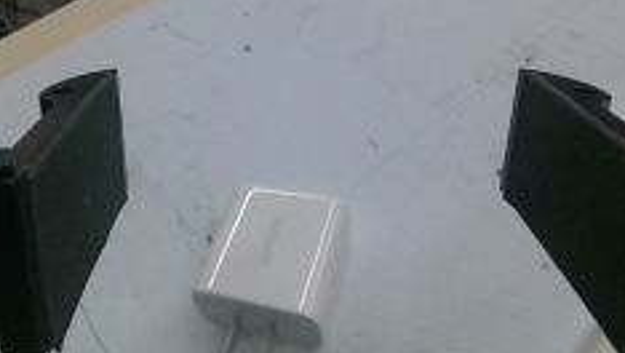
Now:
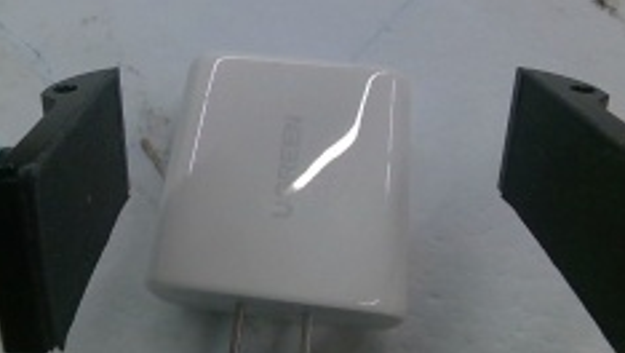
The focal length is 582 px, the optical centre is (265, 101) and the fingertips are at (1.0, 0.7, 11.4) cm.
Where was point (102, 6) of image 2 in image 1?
[198, 160]
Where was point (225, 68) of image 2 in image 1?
[255, 196]
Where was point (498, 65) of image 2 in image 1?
[425, 207]
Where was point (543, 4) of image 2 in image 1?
[462, 173]
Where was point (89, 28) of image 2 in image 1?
[189, 172]
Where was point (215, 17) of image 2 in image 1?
[260, 171]
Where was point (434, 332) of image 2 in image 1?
out of view
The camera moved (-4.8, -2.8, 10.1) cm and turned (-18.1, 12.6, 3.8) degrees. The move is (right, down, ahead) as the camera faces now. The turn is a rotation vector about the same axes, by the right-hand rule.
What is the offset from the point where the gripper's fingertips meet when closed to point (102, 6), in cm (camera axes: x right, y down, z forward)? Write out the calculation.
Same point in image 1: (198, 160)
Lens distortion: small
Corrected for the turn = (198, 160) rotated by (18.1, -12.6, -3.8) degrees = (57, -19)
Disparity in x = 57 − 102 = -45 px
Pixels from centre = 57 − 265 = -208 px
Depth = (focal length × move right − pixels from centre × move ahead) / disparity = (582 × (-4.8) − (-208) × 10.1) / (-45) = (-2793.6 − (-2100.8)) / (-45) = -692.8 / (-45) = 15.4 cm
Right of the camera = (x − centre x) × depth / focal length = (102 − 265) × 15.4 / 582 = -4.3 cm
Down from the camera = (y − centre y) × depth / focal length = (6 − 101) × 15.4 / 582 = -2.5 cm
From the fingertips = (right, down, depth) − fingertips = (-4.3, -2.5, 15.4) − (1.0, 0.7, 11.4) = (-5.3, -3.2, 4.0) cm
Between the fingers? no
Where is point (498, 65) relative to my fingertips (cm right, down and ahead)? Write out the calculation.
Same point in image 1: (425, 207)
Lens distortion: small
Corrected for the turn = (425, 207) rotated by (18.1, -12.6, -3.8) degrees = (292, 14)
Disparity in x = 292 − 498 = -206 px
Pixels from centre = 292 − 265 = 27 px
Depth = (focal length × move right − pixels from centre × move ahead) / disparity = (582 × (-4.8) − 27 × 10.1) / (-206) = (-2793.6 − 272.7) / (-206) = -3066.3 / (-206) = 14.9 cm
Right of the camera = (x − centre x) × depth / focal length = (498 − 265) × 14.9 / 582 = 6.0 cm
Down from the camera = (y − centre y) × depth / focal length = (65 − 101) × 14.9 / 582 = -0.9 cm
From the fingertips = (right, down, depth) − fingertips = (6.0, -0.9, 14.9) − (1.0, 0.7, 11.4) = (5.0, -1.6, 3.5) cm
Between the fingers? no
